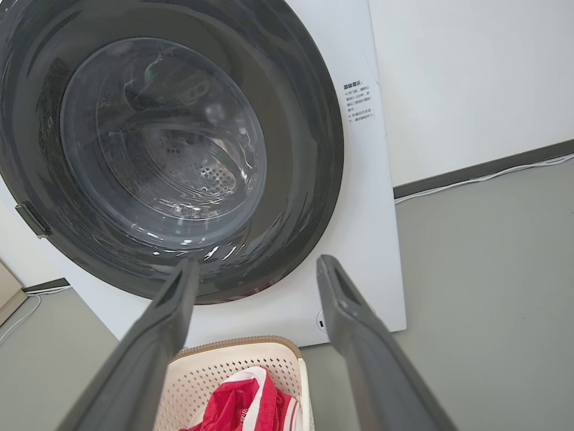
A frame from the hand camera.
Prompt: distance camera point (28, 129)
Response: I'd say 36.2 centimetres.

Prompt: So how far away from us is point (250, 91) in this picture?
Response: 32.9 centimetres.

Prompt: Tell me which of point (48, 45) and point (6, 373) sits nearer to the lens.
Response: Point (48, 45) is the nearer one.

Prompt: Estimate the real-world distance between point (296, 118) and point (250, 91).
Response: 6.1 centimetres or so.

Prompt: What distance is point (290, 245) from the camera at?
Response: About 43.7 centimetres from the camera.

Prompt: What's the camera's distance to point (255, 25)?
Response: Looks like 28.4 centimetres.

